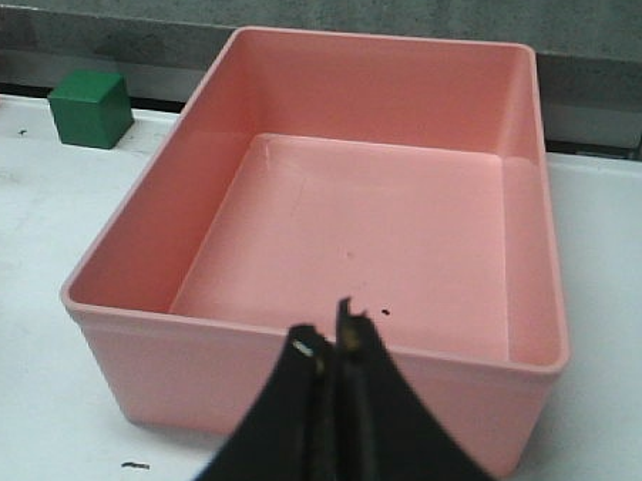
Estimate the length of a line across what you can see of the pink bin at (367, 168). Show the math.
Real size ≈ 23.5 cm
Opposite edges: (121, 203), (557, 267)
Apparent size = √((557 - 121)² + (267 - 203)²) = 441 px
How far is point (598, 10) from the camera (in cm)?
61.3
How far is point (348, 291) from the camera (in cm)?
47.2
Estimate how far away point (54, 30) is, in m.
0.643
